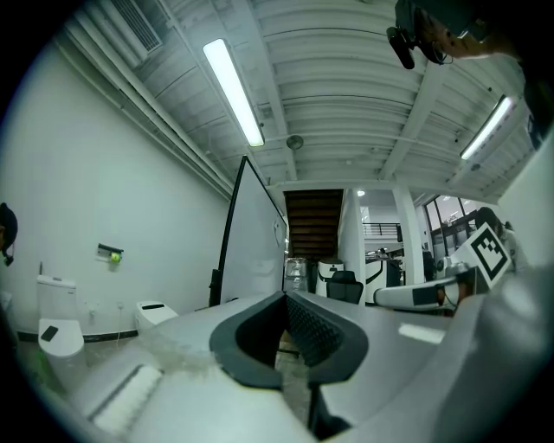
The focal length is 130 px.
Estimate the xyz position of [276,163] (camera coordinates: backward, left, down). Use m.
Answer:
(-2.163, 0.048, -1.049)

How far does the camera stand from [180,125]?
136.8 centimetres

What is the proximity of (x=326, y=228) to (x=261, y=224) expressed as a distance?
2636mm

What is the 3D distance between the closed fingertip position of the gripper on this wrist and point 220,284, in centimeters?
43.1

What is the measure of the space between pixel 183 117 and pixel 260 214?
1900mm

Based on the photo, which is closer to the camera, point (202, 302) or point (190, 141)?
point (190, 141)

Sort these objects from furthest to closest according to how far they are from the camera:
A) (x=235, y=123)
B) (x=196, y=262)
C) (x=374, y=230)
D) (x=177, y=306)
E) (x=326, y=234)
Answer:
(x=374, y=230) > (x=326, y=234) > (x=196, y=262) > (x=177, y=306) > (x=235, y=123)

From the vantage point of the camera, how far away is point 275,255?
1176mm

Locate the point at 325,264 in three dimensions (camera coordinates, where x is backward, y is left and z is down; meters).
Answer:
(-2.596, -0.980, 0.874)

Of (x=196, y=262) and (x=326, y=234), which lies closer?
(x=196, y=262)

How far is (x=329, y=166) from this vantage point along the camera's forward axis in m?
2.081

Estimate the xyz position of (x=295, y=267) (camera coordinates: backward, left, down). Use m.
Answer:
(-2.724, -0.351, 0.972)

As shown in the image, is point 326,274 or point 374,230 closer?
point 326,274

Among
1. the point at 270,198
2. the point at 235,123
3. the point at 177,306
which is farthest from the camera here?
the point at 177,306

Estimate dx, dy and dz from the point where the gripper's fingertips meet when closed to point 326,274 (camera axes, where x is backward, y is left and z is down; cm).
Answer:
(-238.5, -96.6, 101.3)

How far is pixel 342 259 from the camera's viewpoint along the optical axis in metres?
2.868

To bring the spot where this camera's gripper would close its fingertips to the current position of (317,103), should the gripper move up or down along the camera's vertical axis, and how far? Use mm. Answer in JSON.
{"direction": "up", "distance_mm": 1410}

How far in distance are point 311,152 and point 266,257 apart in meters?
1.733

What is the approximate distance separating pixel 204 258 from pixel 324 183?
2.603m

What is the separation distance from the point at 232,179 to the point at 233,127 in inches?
42.10

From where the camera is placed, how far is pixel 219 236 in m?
2.716

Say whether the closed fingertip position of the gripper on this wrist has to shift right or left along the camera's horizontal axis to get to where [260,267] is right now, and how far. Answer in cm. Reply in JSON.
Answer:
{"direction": "left", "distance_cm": 13.3}

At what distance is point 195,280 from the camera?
6.455ft

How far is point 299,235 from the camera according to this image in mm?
3358

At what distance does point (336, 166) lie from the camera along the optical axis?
81.01 inches

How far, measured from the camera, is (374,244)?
5.799m

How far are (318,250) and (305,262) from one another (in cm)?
100.6
